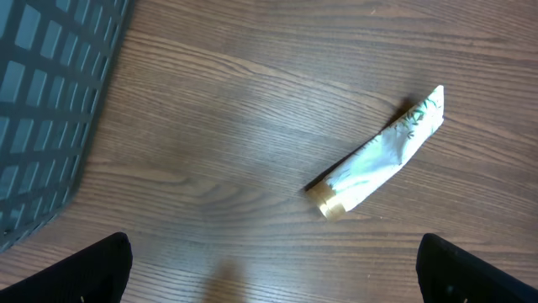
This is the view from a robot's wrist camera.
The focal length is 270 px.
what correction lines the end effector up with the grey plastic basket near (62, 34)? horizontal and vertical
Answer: 15.5 centimetres left and 6.2 centimetres up in the gripper's own frame.
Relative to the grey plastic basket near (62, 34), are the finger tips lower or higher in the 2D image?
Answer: The finger tips are lower in the 2D image.
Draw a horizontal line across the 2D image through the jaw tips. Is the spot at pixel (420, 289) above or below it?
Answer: The spot at pixel (420, 289) appears below the jaw tips in the 2D image.
